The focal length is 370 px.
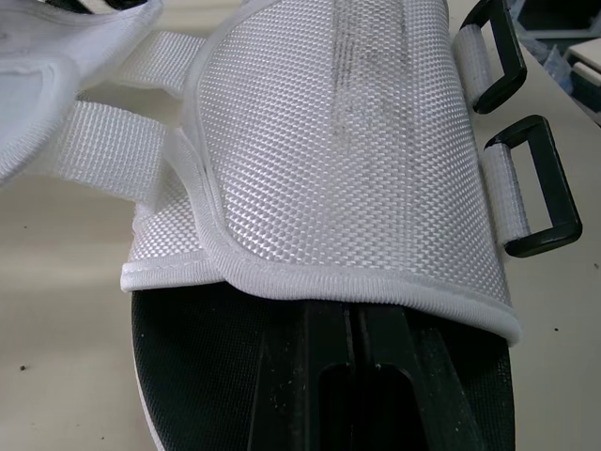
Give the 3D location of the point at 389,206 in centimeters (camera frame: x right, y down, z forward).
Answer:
(1.9, -0.4, 8.3)

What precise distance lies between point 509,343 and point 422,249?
4.1cm

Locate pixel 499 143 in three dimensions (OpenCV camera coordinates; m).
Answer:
(0.064, -0.027, 0.120)

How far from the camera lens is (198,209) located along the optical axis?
9.3cm

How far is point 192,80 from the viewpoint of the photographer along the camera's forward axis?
12.2cm

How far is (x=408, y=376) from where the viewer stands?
0.058m

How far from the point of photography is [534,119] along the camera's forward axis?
0.118 m

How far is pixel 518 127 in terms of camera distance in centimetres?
12.0

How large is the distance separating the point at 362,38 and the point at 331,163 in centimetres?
4.4

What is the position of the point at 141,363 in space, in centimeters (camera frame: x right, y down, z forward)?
(-4.4, 3.7, 9.9)

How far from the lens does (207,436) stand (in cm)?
9.0

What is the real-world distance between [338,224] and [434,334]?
0.029m

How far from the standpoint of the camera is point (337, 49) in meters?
0.105

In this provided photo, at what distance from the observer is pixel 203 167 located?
0.100 m

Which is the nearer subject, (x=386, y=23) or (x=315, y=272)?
(x=315, y=272)

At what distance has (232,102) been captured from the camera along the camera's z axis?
0.355ft

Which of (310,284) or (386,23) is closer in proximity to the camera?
(310,284)

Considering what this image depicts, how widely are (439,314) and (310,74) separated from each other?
7.2 centimetres

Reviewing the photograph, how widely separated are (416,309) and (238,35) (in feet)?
0.339
